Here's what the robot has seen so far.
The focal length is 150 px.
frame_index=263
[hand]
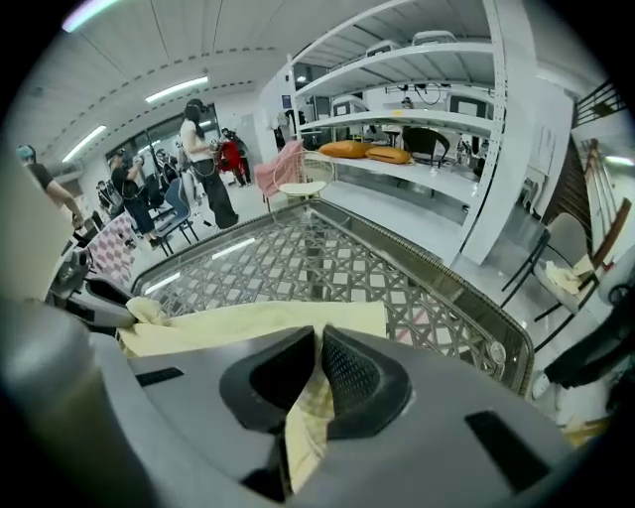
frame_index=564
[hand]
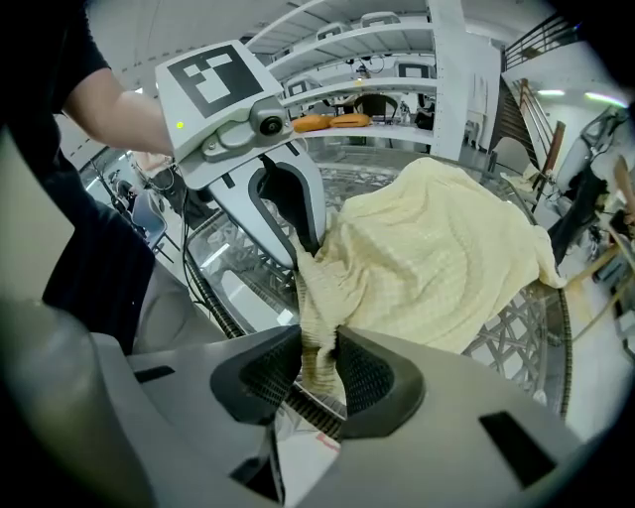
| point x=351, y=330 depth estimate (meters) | 0.094 |
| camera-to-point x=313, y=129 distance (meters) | 1.210 |
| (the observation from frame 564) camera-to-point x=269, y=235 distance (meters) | 0.113 |
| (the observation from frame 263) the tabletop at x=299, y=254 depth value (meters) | 0.291 |
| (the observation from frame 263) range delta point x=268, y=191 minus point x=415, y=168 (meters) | 0.858 |
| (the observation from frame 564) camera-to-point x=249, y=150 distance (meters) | 0.098 |
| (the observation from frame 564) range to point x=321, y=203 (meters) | 0.130 |
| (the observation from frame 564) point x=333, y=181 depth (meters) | 0.311 |
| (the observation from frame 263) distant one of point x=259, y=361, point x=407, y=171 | point x=407, y=171 |
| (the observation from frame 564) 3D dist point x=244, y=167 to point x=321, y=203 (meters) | 0.070 |
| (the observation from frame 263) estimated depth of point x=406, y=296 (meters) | 0.200 |
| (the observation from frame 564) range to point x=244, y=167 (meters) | 0.100 |
